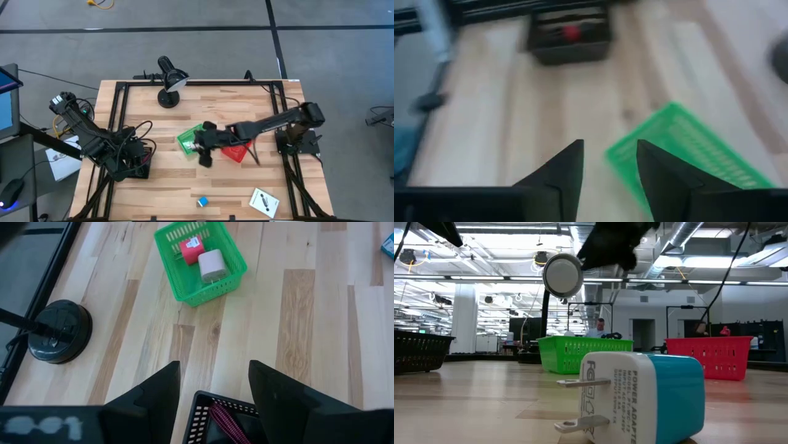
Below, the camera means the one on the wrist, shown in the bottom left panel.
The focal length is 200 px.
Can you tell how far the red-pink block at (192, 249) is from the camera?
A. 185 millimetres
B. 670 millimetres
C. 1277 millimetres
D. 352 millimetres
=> D. 352 millimetres
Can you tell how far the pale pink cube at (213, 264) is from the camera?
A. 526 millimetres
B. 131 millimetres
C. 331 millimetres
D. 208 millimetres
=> C. 331 millimetres
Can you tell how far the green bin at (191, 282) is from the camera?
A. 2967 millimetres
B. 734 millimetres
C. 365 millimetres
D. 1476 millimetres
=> C. 365 millimetres
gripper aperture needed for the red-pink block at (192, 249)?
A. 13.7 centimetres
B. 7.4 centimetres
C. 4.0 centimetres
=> C. 4.0 centimetres
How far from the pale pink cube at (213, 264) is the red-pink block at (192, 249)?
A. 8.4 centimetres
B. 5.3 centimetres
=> B. 5.3 centimetres
